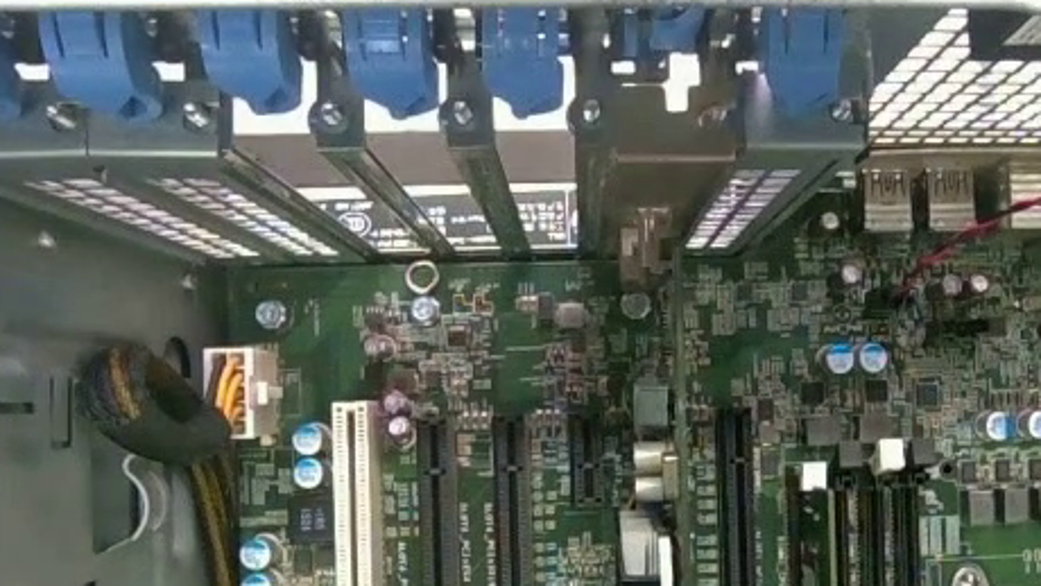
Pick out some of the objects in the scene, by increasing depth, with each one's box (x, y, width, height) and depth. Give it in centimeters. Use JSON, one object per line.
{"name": "blue plastic clip", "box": [38, 11, 127, 111], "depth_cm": 12.4}
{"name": "blue plastic clip", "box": [197, 9, 106, 106], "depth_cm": 12.6}
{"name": "blue plastic clip", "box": [342, 9, 97, 109], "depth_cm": 12.7}
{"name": "blue plastic clip", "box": [480, 7, 83, 111], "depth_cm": 12.7}
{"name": "blue plastic clip", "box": [758, 7, 88, 108], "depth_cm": 13.0}
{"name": "blue capacitor", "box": [238, 532, 43, 40], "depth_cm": 23.3}
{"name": "blue capacitor", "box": [292, 457, 36, 34], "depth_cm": 23.5}
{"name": "blue capacitor", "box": [819, 344, 36, 32], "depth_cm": 24.6}
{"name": "blue capacitor", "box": [858, 342, 31, 31], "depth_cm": 24.7}
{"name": "blue capacitor", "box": [975, 412, 37, 29], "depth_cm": 25.1}

